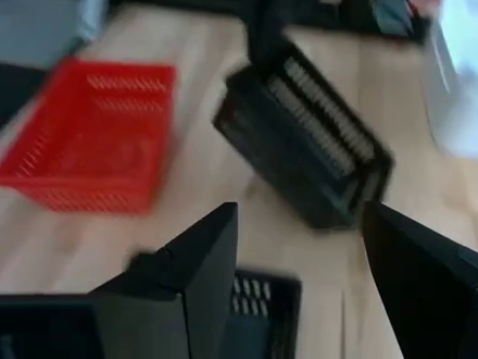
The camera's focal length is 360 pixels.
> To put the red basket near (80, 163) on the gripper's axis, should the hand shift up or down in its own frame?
Down
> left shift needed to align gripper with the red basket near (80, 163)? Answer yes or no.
Yes
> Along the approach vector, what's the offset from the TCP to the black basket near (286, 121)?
14.1 centimeters
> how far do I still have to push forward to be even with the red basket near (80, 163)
21.5 centimeters
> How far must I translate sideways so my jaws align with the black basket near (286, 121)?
0.4 centimeters to the left
